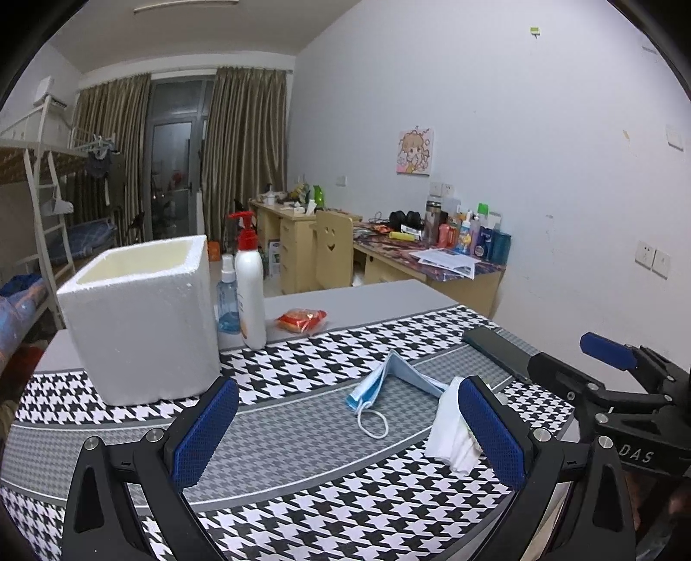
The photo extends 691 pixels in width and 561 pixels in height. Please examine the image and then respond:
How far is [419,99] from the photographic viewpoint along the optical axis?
50.17 inches

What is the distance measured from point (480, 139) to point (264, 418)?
4.725ft

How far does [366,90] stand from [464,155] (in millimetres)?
1189

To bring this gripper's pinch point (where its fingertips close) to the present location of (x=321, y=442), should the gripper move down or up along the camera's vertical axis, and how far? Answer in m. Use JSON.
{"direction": "down", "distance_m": 0.111}

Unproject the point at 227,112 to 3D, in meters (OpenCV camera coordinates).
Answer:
(-1.622, -2.549, 2.658)

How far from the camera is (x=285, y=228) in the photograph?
2.001 metres

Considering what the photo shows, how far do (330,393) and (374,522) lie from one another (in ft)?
0.566

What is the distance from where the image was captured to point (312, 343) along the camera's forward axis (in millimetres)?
411

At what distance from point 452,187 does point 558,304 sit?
2.665 ft

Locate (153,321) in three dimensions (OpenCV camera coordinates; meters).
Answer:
(-0.192, 0.021, 0.212)

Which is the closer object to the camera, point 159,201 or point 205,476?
point 205,476

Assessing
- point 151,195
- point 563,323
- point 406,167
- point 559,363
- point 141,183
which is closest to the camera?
point 559,363

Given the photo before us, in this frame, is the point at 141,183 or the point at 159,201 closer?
the point at 141,183

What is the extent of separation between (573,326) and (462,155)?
99.9cm

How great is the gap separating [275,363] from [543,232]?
114.9 cm

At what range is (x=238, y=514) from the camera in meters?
0.157

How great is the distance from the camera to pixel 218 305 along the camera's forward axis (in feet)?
1.322

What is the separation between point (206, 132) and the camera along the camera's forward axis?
8.811 feet

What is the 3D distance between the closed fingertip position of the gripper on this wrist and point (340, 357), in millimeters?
262

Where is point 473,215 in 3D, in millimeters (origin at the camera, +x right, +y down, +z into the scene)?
(614, -418, 1149)

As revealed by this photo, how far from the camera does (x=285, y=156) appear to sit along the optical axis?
3346 mm

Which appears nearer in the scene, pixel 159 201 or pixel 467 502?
pixel 467 502

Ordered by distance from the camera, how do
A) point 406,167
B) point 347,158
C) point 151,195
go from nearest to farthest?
point 406,167 < point 347,158 < point 151,195

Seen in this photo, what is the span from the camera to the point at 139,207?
262.4cm

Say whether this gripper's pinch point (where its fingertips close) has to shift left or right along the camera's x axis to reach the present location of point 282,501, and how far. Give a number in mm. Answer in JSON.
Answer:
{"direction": "left", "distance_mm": 56}

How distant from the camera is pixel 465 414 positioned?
98 mm

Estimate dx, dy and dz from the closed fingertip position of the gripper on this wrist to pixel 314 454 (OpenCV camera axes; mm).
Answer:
(-33, 118, 101)
